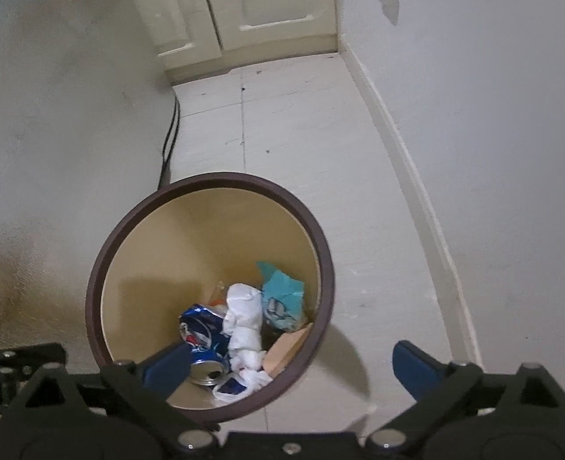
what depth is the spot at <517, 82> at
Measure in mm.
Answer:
231 millimeters.
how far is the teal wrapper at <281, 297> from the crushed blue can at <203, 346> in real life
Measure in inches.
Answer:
4.9 inches.
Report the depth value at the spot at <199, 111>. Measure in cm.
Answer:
83.5 centimeters.
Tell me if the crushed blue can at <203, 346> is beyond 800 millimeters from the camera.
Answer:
No.
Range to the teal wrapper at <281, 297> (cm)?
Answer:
41.0 centimeters.
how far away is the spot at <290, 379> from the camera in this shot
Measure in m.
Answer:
0.227 meters.
